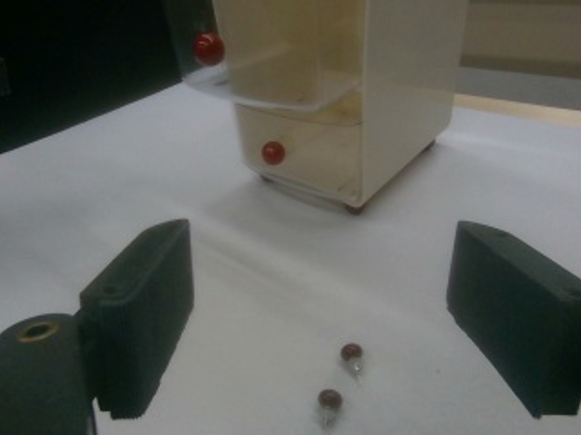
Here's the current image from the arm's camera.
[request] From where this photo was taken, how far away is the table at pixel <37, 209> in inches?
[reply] 14.5
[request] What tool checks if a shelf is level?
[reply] A spirit level
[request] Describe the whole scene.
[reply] Two dark gripper jaws frame a white surface, with two small objects with dark red heads and shiny shafts lying between them. Behind them stands a cream-coloured unit with translucent drawers and round red knobs, and the upper drawer is pulled open. The background is dark on the left and beige and grey on the right.
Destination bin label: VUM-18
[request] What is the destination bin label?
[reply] The destination bin label is VUM-18.
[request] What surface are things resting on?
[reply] A white tabletop
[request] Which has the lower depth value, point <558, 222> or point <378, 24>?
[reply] point <378, 24>
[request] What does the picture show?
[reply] A gripper's two dark jaws are open over a white surface with two small red-headed pins or screws, near a small cream drawer unit.
